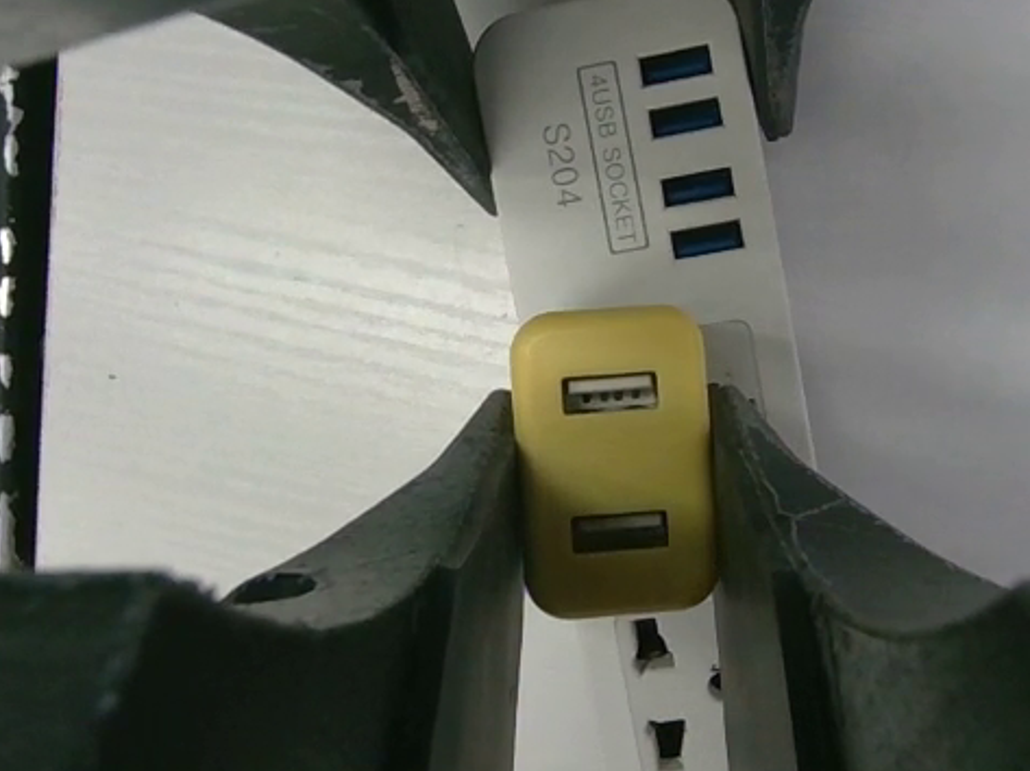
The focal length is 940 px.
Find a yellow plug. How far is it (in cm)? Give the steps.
Pixel: (610, 401)
Edges: (604, 309), (623, 613)
Span in the image = sqrt((623 - 604)^2 + (613 - 309)^2) = 305 px
True span ≈ 4.0 cm
Depth = focal length * true span / span in the image = 940 * 4.0 / 305 = 12.3 cm
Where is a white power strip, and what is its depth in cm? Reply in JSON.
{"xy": [617, 103], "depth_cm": 16.7}
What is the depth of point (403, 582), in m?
0.074
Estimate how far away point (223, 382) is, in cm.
21.4
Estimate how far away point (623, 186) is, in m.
0.168
